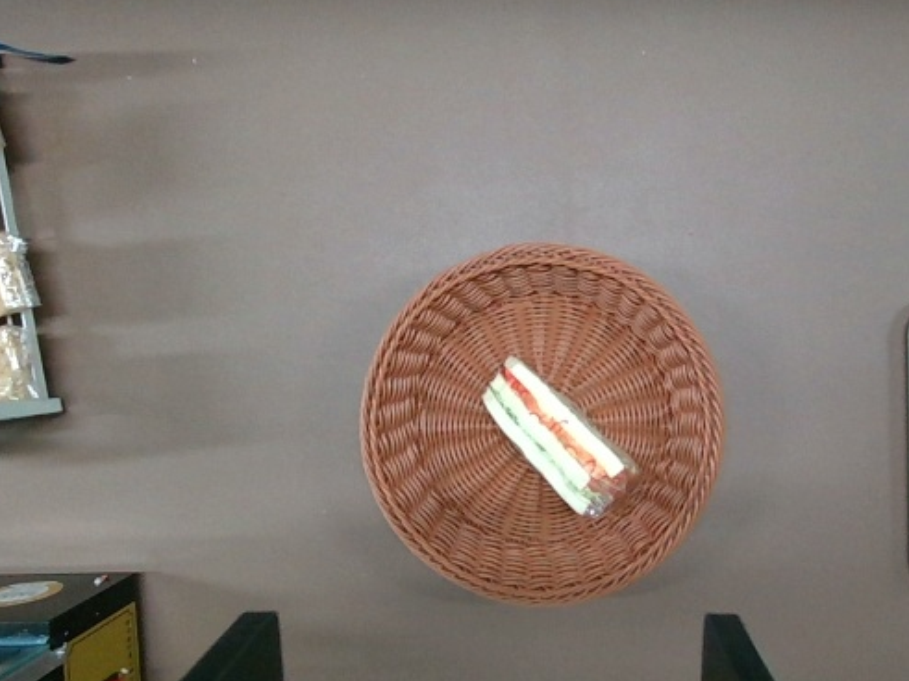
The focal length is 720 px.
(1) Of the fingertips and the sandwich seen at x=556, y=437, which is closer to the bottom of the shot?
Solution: the fingertips
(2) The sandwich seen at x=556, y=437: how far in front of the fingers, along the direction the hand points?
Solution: 37.7 cm
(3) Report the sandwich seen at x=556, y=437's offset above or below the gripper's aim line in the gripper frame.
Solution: 4.3 cm down
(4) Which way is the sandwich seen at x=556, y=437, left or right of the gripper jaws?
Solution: right
